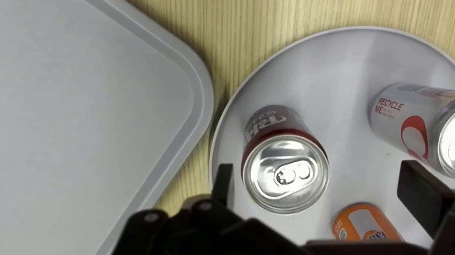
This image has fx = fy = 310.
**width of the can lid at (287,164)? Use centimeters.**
My estimate is 5.3 centimeters.

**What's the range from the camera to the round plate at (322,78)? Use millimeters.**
Around 278 millimeters.

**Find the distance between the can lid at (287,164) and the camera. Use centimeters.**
Maybe 18.9 centimeters.

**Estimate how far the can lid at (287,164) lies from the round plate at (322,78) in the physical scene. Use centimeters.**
I'd say 12.1 centimeters.

